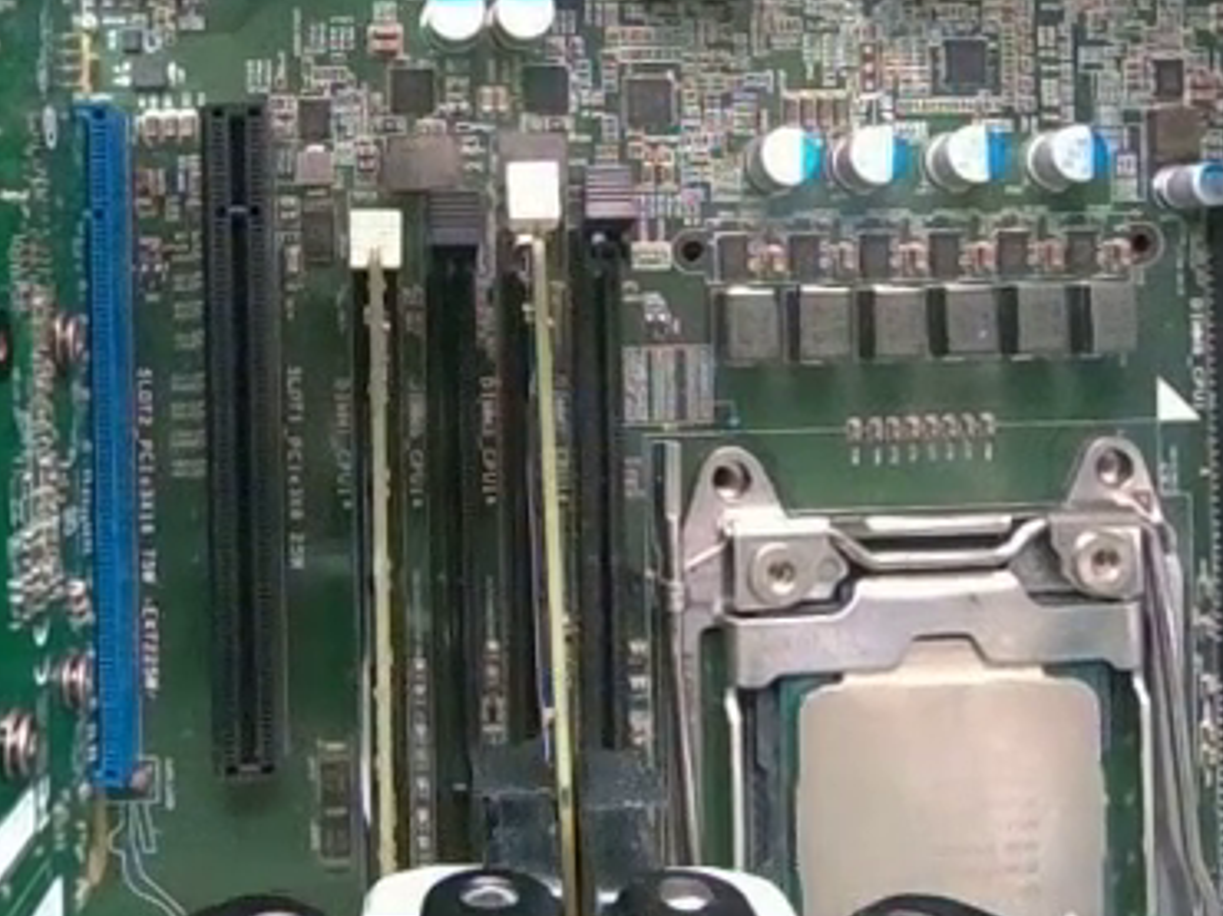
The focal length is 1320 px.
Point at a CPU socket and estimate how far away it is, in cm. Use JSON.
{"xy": [946, 719], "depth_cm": 18.0}
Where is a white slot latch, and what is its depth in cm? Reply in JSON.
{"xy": [533, 186], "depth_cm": 16.6}
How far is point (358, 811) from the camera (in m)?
0.181
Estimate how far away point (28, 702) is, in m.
0.141
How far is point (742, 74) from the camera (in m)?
0.186
